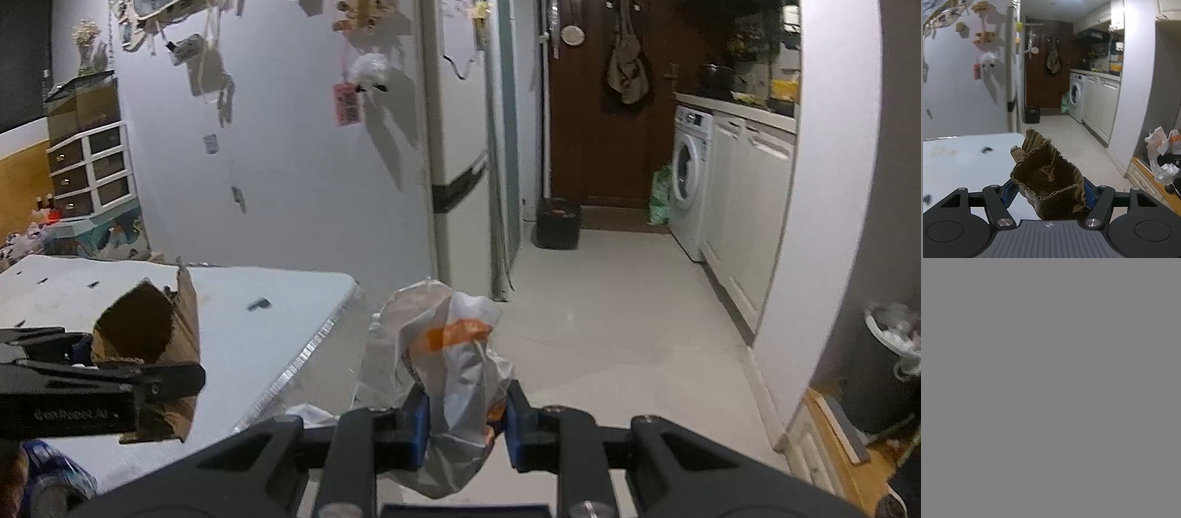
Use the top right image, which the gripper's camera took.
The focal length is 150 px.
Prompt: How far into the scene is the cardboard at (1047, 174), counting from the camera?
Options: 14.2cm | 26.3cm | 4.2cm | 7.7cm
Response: 14.2cm

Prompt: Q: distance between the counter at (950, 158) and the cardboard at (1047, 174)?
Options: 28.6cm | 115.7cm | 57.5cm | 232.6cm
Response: 28.6cm

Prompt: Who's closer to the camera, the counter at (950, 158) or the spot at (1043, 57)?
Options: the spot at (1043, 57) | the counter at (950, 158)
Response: the counter at (950, 158)

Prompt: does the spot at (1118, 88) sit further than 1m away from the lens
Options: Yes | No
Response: Yes

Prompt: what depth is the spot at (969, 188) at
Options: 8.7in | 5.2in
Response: 8.7in

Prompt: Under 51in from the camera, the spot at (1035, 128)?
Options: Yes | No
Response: No

